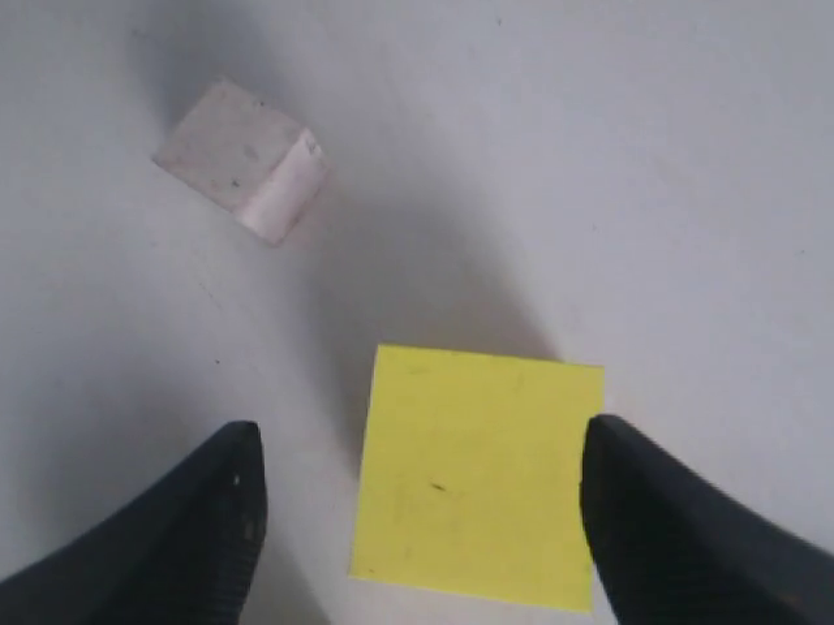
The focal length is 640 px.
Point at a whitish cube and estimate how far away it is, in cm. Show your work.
Pixel: (241, 158)
Opposite edges: (187, 114), (309, 201)
Size in the image = √((309 − 187)² + (201 − 114)²) = 150 px
Actual size ≈ 5.3 cm
Distance = focal length × actual size ÷ size in the image = 640 × 5.3 ÷ 150 = 22.6 cm
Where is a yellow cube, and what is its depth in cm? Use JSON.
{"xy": [477, 474], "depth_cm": 16.7}
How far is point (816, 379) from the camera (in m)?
0.22
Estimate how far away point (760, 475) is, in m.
0.22
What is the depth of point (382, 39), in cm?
27.3
